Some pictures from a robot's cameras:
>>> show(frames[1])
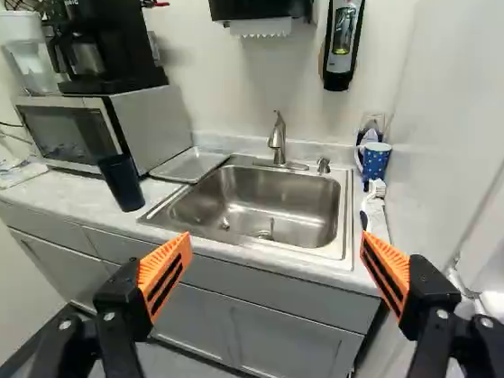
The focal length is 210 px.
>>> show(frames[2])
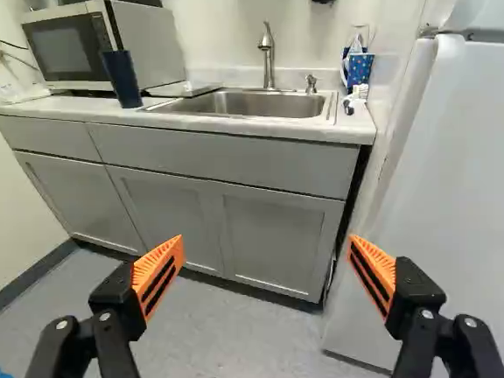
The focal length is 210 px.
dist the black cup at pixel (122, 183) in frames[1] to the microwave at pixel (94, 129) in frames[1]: 254 millimetres
